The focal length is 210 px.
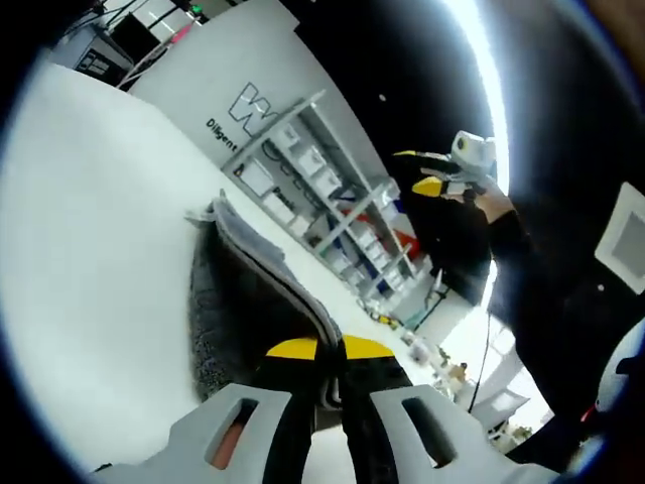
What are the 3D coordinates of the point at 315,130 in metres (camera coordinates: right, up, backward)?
(-0.123, 1.396, -2.438)

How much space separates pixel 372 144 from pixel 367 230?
146.2 cm

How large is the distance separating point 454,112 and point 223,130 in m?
2.68

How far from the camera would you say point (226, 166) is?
234.6 centimetres

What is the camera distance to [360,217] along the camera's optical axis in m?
3.80

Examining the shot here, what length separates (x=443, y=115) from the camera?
6.095 ft

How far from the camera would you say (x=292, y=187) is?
293.1 centimetres

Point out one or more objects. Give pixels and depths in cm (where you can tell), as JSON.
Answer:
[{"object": "shelving", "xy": [333, 202]}, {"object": "white wall", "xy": [247, 106], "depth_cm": 211.3}]

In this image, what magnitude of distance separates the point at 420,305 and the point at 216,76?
650.1 centimetres

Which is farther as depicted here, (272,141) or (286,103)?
(286,103)

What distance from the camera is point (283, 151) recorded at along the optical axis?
201.4 centimetres

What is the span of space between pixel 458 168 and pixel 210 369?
435 millimetres

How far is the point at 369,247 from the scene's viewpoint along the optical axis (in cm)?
341.9

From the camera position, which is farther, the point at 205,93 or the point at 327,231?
the point at 327,231

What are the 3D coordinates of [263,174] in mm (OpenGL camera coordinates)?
(-709, 759, -2289)

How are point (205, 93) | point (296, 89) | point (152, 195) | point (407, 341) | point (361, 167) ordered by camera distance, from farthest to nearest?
point (361, 167)
point (296, 89)
point (205, 93)
point (407, 341)
point (152, 195)

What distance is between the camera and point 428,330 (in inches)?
201.25

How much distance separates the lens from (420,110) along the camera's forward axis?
2.03m
